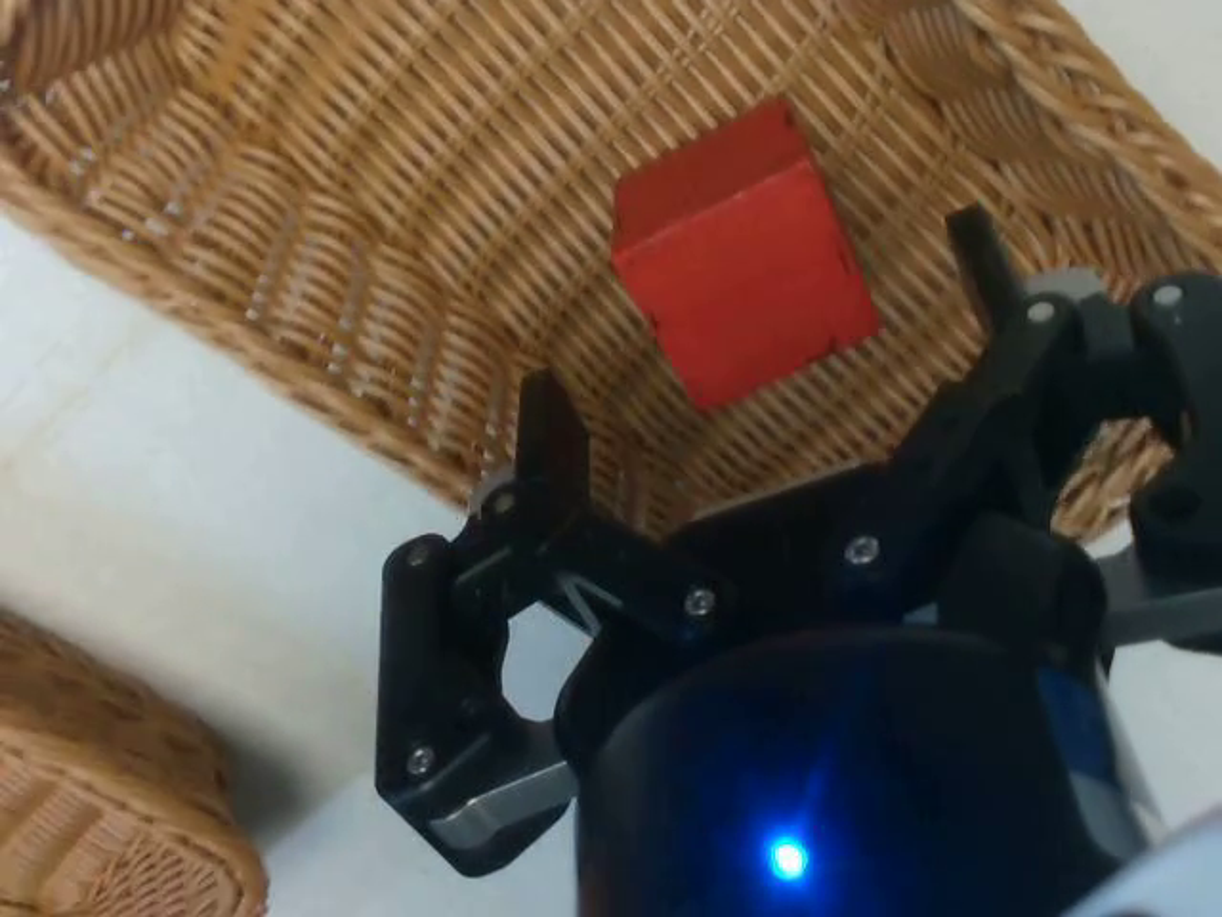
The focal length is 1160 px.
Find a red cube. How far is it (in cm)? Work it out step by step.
Pixel: (743, 255)
Edge pixels: (636, 306), (834, 212)
Span in pixels = sqrt((834 - 636)^2 + (306 - 212)^2) = 219 px
Real span ≈ 5.0 cm
Depth = focal length * real span / span in pixels = 1160 * 5.0 / 219 = 26.5 cm
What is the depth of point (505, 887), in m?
0.53
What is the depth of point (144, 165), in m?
0.28
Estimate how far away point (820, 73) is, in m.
0.30
